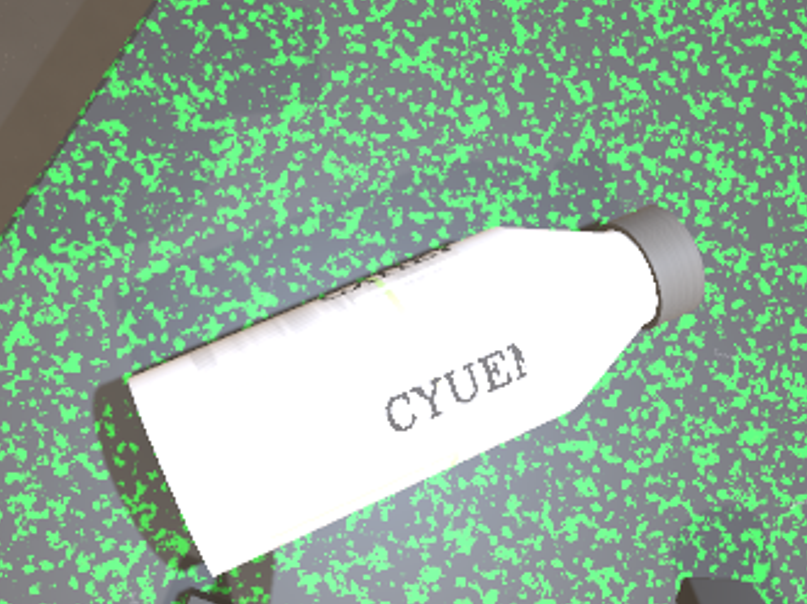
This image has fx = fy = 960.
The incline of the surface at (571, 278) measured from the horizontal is 28 deg.
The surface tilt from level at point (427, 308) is 30 deg.
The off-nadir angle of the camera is 15 deg.
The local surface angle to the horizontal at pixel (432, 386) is 9 deg.
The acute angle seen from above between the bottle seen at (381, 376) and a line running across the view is 24 deg.
